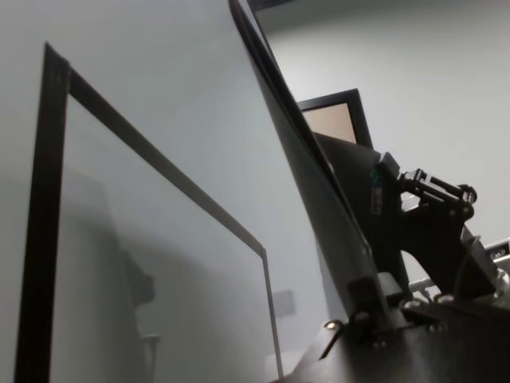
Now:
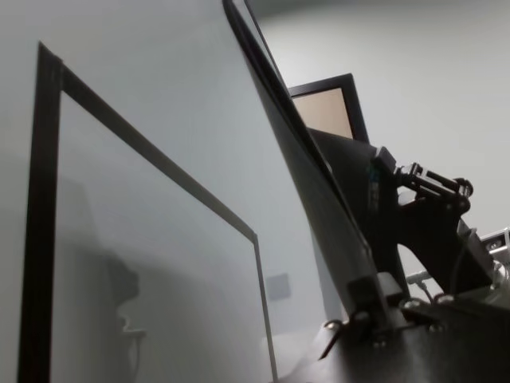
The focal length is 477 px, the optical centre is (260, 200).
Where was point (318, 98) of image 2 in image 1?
[325, 113]
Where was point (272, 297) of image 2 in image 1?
[279, 313]
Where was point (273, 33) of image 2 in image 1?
[281, 49]
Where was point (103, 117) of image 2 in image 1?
[110, 123]
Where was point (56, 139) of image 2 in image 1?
[61, 143]
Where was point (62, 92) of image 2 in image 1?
[68, 95]
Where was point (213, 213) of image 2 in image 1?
[221, 224]
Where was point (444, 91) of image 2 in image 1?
[451, 107]
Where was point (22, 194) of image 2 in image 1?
[24, 199]
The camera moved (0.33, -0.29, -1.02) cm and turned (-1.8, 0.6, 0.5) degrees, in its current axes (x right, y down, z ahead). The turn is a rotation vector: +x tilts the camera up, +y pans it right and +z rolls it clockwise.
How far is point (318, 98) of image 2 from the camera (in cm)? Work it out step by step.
Same point in image 1: (325, 113)
Lens distortion: small
With the camera's turn undone = (325, 113) rotated by (1.8, -0.6, -0.5) degrees = (319, 97)
Parallax in x = 319 - 318 = 1 px, too small to triangulate
Depth ≈ 190.9 cm
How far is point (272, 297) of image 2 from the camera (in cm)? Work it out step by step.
Same point in image 1: (279, 313)
Lens distortion: small
With the camera's turn undone = (279, 313) rotated by (1.8, -0.6, -0.5) degrees = (275, 297)
Parallax in x = 275 - 272 = 3 px, too small to triangulate
Depth ≈ 50.6 cm
